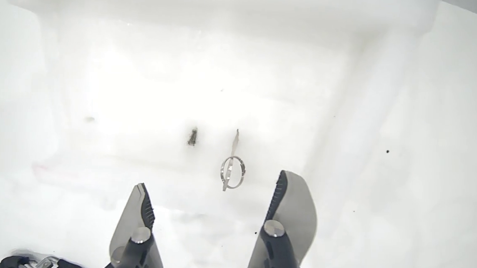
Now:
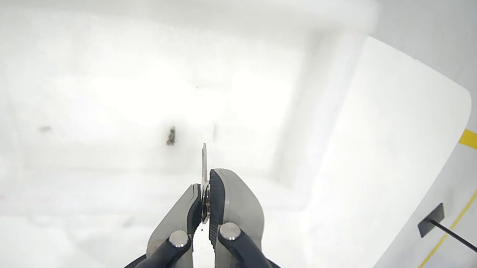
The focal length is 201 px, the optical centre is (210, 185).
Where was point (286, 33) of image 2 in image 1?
[354, 9]
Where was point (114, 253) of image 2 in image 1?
[167, 243]
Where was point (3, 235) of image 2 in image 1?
[83, 212]
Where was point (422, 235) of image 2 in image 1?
out of view
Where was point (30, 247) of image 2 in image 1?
[101, 226]
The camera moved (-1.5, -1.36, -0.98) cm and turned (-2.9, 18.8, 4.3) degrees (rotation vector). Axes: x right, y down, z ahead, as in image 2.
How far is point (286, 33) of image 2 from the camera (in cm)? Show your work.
In image 1: (354, 9)
Lens distortion: too large to triangulate
Depth by eye ≈ 15.3 cm
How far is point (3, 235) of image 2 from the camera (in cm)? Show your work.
In image 1: (83, 212)
Lens distortion: too large to triangulate
Depth by eye ≈ 19.8 cm
